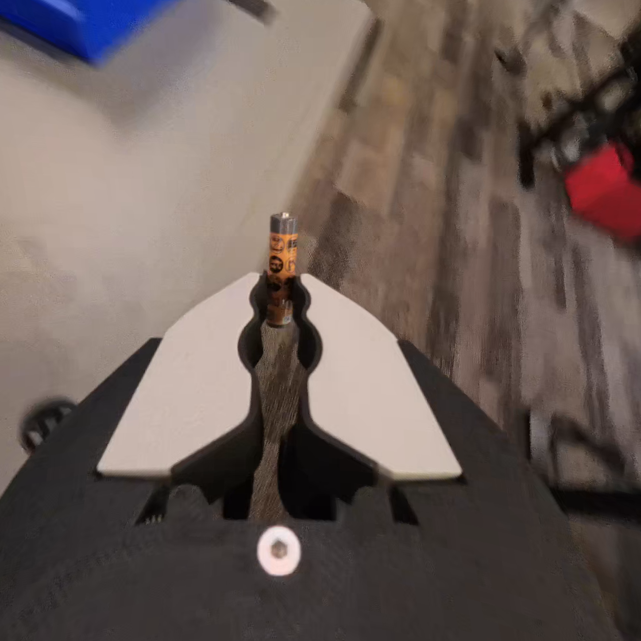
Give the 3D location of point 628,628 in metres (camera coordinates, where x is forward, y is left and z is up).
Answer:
(1.280, -0.932, -0.941)

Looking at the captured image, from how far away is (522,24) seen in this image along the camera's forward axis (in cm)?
295.5

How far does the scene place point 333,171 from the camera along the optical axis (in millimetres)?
1490

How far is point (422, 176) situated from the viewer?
1.717 meters

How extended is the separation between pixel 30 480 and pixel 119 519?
0.74 inches

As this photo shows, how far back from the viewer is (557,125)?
197.1 centimetres

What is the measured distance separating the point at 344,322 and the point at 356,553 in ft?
0.198

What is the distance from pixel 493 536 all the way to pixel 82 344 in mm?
247

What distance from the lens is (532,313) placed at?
1672mm

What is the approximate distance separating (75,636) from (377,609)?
36 mm

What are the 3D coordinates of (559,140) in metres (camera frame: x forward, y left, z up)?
(2.332, -1.446, 1.130)

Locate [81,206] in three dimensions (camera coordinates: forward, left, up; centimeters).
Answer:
(25.1, 18.6, 9.0)

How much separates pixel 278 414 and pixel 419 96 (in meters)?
1.898

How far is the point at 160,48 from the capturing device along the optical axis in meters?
0.339

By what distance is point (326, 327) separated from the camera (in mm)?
100

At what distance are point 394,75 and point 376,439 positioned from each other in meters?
2.366

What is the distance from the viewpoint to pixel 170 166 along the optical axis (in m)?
0.296

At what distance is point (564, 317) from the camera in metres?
1.749
